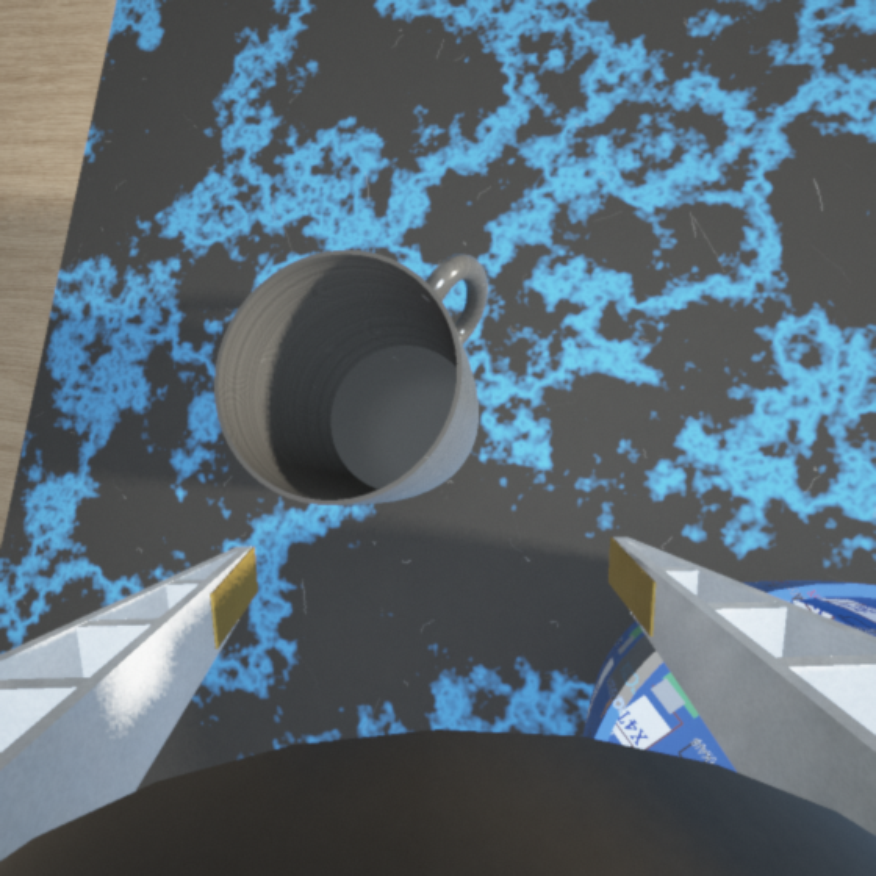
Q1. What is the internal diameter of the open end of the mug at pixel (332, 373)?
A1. 90 millimetres

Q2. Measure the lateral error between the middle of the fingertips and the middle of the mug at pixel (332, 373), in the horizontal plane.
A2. 75 millimetres

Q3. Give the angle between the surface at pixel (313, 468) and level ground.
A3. 87 degrees

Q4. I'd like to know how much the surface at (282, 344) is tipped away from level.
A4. 89 degrees

